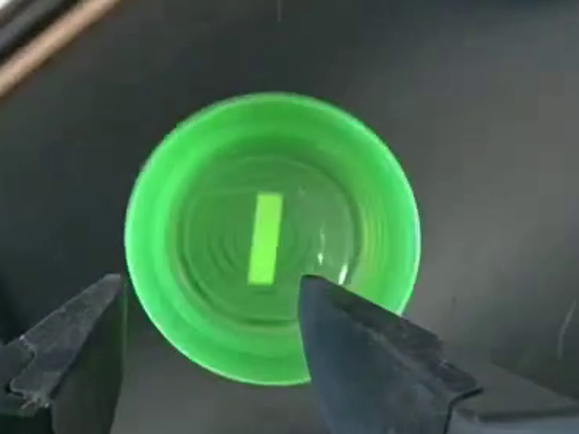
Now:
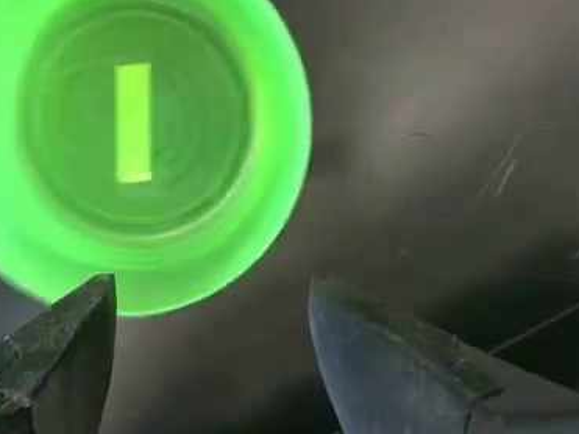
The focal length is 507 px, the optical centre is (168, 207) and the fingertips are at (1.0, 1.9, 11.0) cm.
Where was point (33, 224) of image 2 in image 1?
[175, 299]
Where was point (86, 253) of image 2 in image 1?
[213, 333]
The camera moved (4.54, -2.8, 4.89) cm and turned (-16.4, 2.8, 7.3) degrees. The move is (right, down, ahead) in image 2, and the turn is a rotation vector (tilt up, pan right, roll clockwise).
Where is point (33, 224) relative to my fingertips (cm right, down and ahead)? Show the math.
Same point in image 1: (175, 299)
Lens distortion: small
Without the rotation = (175, 299) rotated by (16.4, -2.8, -7.3) degrees = (152, 153)
Parallax in x = 152 − 33 = 119 px
Pixels from centre = 152 − 168 = -16 px
Depth = (focal length × move right − pixels from centre × move ahead) ÷ parallax = (507 × 4.54 − (-16) × 4.89) ÷ 119 = (2301.78 − (-78.24)) ÷ 119 = 2380.02 ÷ 119 = 20.0 cm
Right of the camera = (x − centre x) × depth ÷ focal length = (33 − 168) × 20.0 ÷ 507 = -5.3 cm
Down from the camera = (y − centre y) × depth ÷ focal length = (224 − 207) × 20.0 ÷ 507 = 0.7 cm
From the fingertips = (right, down, depth) − fingertips = (-5.3, 0.7, 20.0) − (1.0, 1.9, 11.0) = (-6.3, -1.2, 9.0) cm
Between the fingers? no
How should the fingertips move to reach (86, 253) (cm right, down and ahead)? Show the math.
Same point in image 1: (213, 333)
Lens distortion: small
Without the rotation = (213, 333) rotated by (16.4, -2.8, -7.3) degrees = (193, 181)
Parallax in x = 193 − 86 = 107 px
Pixels from centre = 193 − 168 = 25 px
Depth = (focal length × move right − pixels from centre × move ahead) ÷ parallax = (507 × 4.54 − 25 × 4.89) ÷ 107 = (2301.78 − 122.25) ÷ 107 = 2179.53 ÷ 107 = 20.4 cm
Right of the camera = (x − centre x) × depth ÷ focal length = (86 − 168) × 20.4 ÷ 507 = -3.3 cm
Down from the camera = (y − centre y) × depth ÷ focal length = (253 − 207) × 20.4 ÷ 507 = 1.9 cm
From the fingertips = (right, down, depth) − fingertips = (-3.3, 1.9, 20.4) − (1.0, 1.9, 11.0) = (-4.3, 0.0, 9.4) cm
Between the fingers? no
